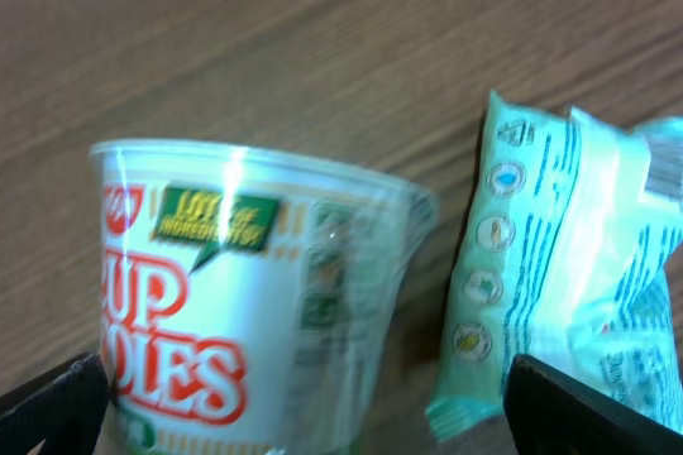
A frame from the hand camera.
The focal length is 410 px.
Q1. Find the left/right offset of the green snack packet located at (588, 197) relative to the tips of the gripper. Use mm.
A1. Right by 88mm.

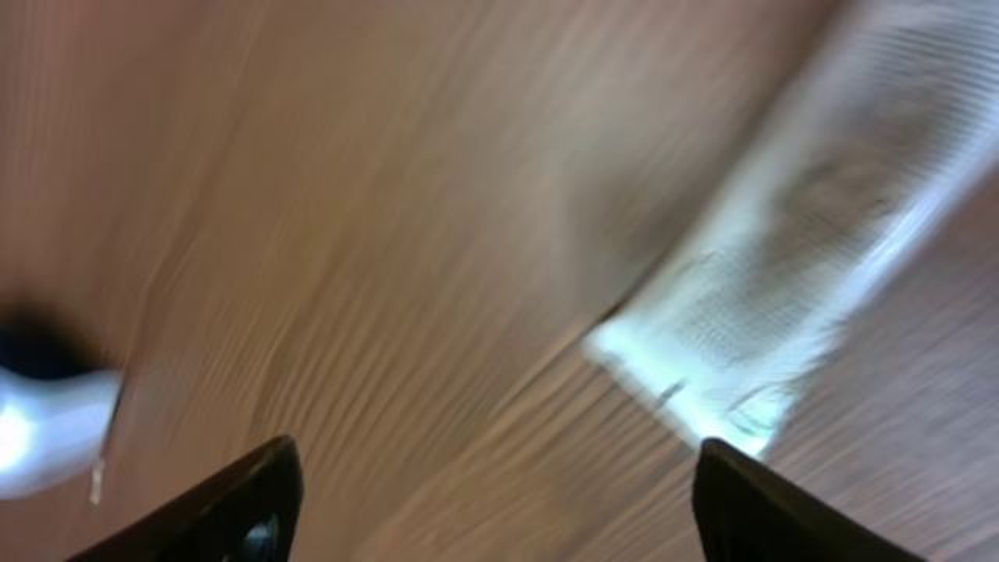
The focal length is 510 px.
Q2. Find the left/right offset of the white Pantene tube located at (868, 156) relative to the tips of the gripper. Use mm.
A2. Right by 123mm.

